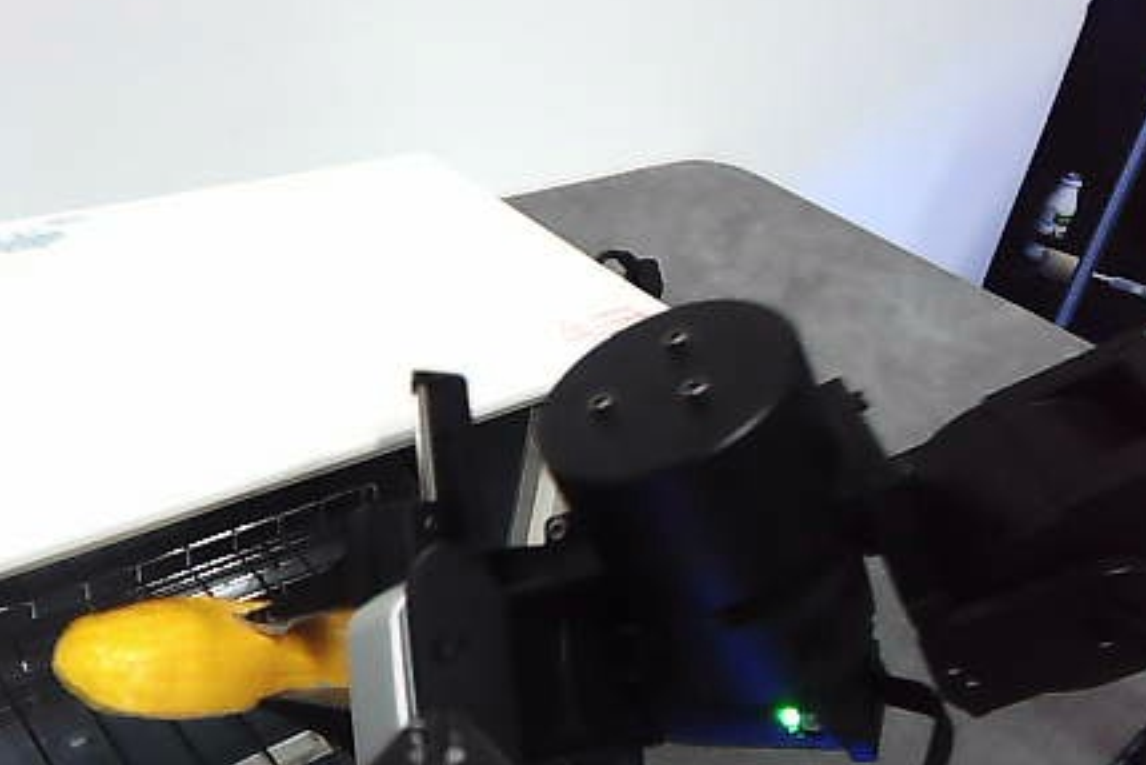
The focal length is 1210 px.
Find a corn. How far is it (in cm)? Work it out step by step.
Position in the image: (179, 657)
Edges: (199, 595), (208, 717)
Apparent size = √((208 − 199)² + (717 − 595)²) = 122 px
True size ≈ 4.1 cm
Distance from the camera = focal length × true size / apparent size = 1210 × 4.1 / 122 = 40.7 cm
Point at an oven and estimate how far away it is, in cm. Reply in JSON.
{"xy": [99, 353], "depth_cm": 42.5}
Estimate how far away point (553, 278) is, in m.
0.504
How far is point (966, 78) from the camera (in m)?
1.357
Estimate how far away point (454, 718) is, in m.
0.129
